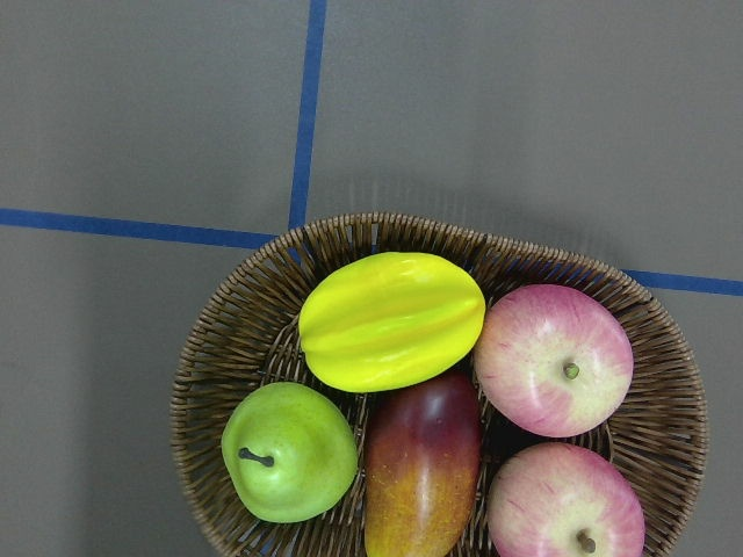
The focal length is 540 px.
Can you tell me if the pink-red apple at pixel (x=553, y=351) is right or left of the round brown woven wicker basket at pixel (x=240, y=347) in this shot?
=> Right.
Based on the photo, is the pink-red apple narrow enough to grip with fingers that open to 20 cm? Write 1 for yes and 0 for no.
=> 1
